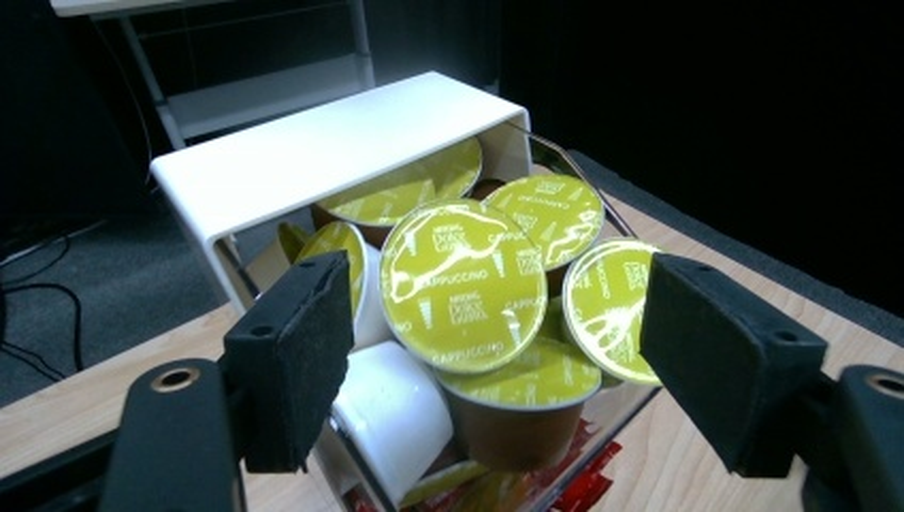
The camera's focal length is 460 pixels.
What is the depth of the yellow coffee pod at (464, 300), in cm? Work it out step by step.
Physical size ≈ 5.3 cm
Edges: (452, 199), (474, 373)
Size in the image = √((474 - 452)² + (373 - 199)²) = 175 px
Depth = focal length × physical size / size in the image = 460 × 5.3 / 175 = 13.9 cm
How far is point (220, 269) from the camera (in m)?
0.14
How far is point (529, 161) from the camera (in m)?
0.21
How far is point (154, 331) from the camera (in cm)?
126.6
